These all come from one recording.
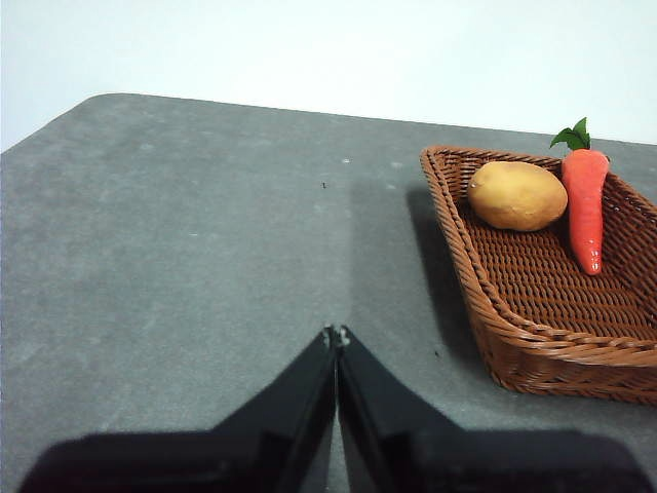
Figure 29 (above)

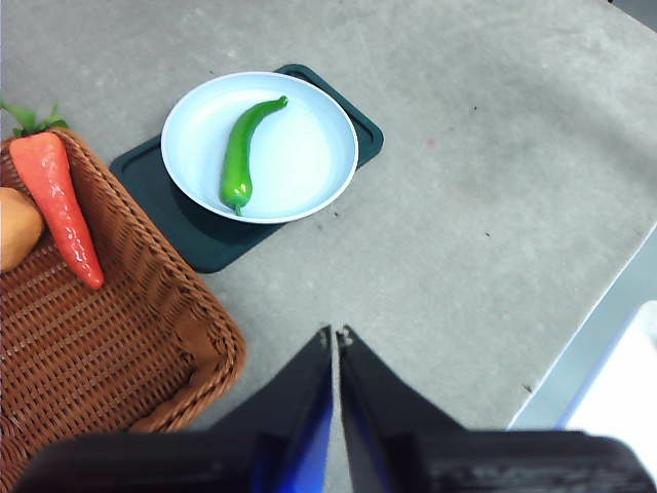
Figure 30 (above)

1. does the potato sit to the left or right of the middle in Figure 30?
left
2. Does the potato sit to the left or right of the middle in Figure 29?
right
